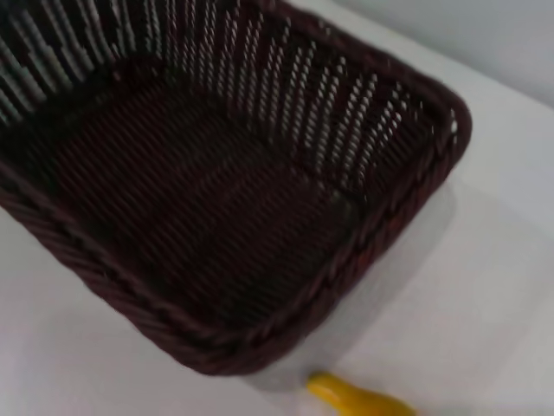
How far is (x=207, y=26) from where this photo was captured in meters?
0.366

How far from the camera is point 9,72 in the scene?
36.8cm

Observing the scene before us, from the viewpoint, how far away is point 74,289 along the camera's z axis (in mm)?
344

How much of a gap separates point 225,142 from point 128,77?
0.102 m

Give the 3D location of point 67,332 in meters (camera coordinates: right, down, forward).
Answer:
(-0.134, 0.076, 0.328)

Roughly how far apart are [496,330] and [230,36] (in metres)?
0.257

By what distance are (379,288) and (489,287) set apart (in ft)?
0.234

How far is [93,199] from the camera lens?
363 millimetres

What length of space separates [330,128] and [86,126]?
185mm

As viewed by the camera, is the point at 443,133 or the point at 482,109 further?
the point at 482,109

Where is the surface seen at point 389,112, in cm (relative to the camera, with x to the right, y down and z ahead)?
(6.4, -5.8, 31.3)

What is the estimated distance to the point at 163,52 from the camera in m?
0.415

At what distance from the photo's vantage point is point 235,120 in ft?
1.329

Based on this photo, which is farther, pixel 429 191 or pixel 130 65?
pixel 130 65

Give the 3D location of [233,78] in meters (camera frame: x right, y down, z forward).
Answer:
(-0.036, -0.095, 0.381)

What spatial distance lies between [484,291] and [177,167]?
0.226 m

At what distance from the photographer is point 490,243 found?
0.361 m

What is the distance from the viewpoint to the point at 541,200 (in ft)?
1.244

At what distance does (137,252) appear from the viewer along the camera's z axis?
343 millimetres
